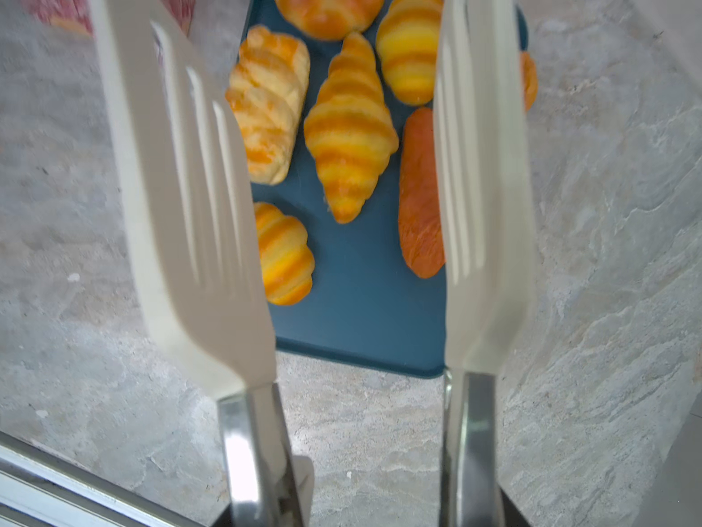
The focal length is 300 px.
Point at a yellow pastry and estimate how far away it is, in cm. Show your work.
Pixel: (351, 135)
Edges: (305, 140), (390, 116)
Size in the image = sqrt((390 - 305)^2 + (140 - 116)^2) = 88 px
Actual size ≈ 7.5 cm
Distance = focal length * actual size / size in the image = 300 * 7.5 / 88 = 25.6 cm
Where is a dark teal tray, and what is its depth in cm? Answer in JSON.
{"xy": [368, 318], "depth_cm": 30.7}
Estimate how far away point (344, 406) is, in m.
0.311
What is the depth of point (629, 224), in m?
0.380
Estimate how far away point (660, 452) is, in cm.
41.0
